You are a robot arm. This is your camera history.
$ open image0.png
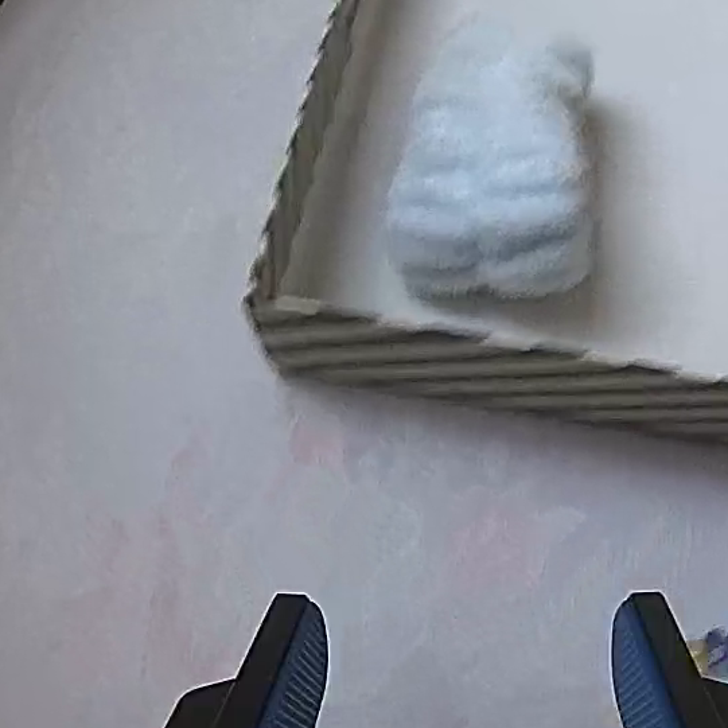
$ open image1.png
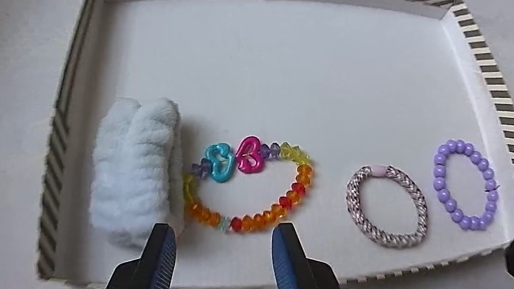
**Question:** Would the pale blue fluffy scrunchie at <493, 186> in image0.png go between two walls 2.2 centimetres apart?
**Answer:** no

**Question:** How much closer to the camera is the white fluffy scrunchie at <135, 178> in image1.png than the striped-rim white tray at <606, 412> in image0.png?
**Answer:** 2.7 centimetres

